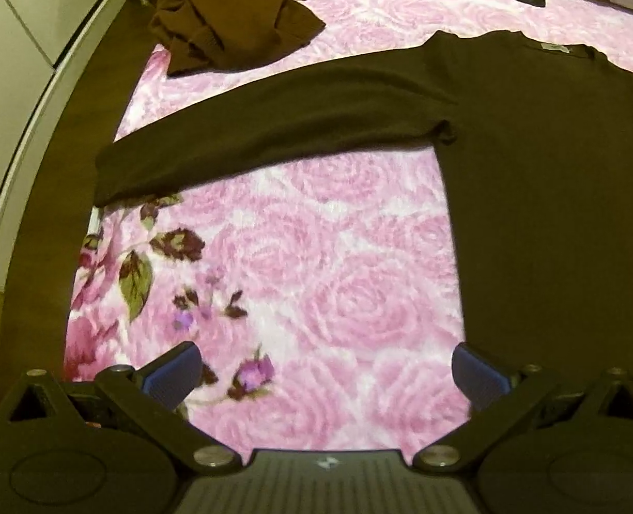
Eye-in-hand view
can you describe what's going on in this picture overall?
a dark long-sleeved top is laid out flat on a pink floral surface, with one sleeve stretched out to the left. a crumpled brown piece of fabric sits near the top, and a dark gripper reaches in from the bottom edge.
How much farther from the viewer is the small pale neck label @ (555, 47) than the spot at (209, 253)?
88 millimetres
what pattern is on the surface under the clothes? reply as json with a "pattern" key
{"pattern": "floral"}
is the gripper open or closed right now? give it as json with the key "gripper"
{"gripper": "open"}
